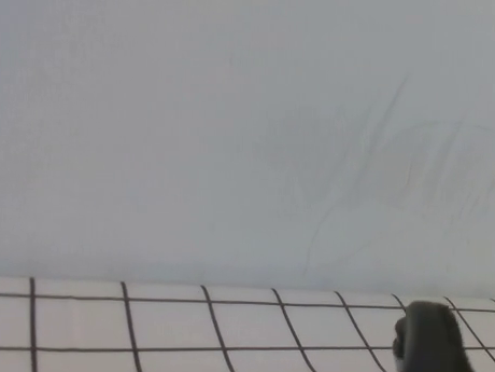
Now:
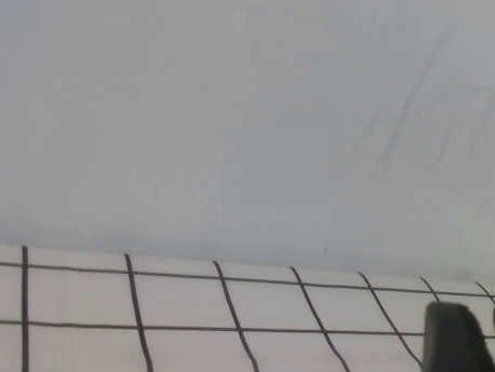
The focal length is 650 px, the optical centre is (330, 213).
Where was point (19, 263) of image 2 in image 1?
[27, 294]
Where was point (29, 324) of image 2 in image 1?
[37, 349]
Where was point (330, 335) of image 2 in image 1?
[306, 352]
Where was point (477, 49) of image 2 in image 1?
[434, 91]
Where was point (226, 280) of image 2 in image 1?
[213, 303]
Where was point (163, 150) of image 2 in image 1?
[153, 189]
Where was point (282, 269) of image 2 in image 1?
[264, 290]
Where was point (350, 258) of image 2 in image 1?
[327, 278]
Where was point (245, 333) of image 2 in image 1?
[229, 352]
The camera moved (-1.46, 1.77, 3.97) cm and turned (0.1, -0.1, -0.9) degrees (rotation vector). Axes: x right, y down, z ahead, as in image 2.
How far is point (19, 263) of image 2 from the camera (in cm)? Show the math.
Same point in image 1: (27, 294)
Lens distortion: small
With the camera's turn undone = (27, 294) rotated by (-0.1, 0.1, 0.9) degrees = (27, 290)
Parallax in y = 290 - 263 = 27 px
Pixels from centre = 290 - 213 = 77 px
Depth = (focal length * move down - pixels from centre * move ahead) / parallax = (650 * 1.77 - 77 * 3.97) / 27 = (1150.5 - 305.69) / 27 = 844.81 / 27 = 31.3 cm
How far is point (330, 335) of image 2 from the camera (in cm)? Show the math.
Same point in image 1: (306, 352)
Lens distortion: small
With the camera's turn undone = (306, 352) rotated by (-0.1, 0.1, 0.9) degrees = (305, 353)
Parallax in x = 305 - 330 = -25 px
Pixels from centre = 305 - 330 = -25 px
Depth = (focal length * move right - pixels from centre * move ahead) / parallax = (650 * (-1.46) - (-25) * 3.97) / (-25) = (-949 - (-99.25)) / (-25) = -849.75 / (-25) = 34.0 cm
